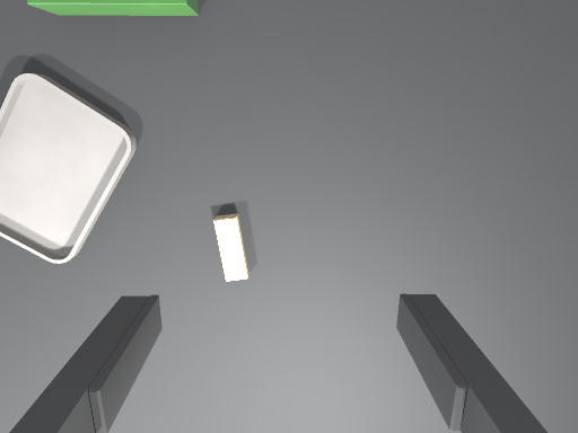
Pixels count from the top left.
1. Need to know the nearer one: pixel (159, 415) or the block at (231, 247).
I'd say the block at (231, 247).
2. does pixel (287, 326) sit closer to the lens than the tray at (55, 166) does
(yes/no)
No.
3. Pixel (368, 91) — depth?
About 346 mm from the camera.
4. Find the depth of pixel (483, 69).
About 343 mm from the camera.
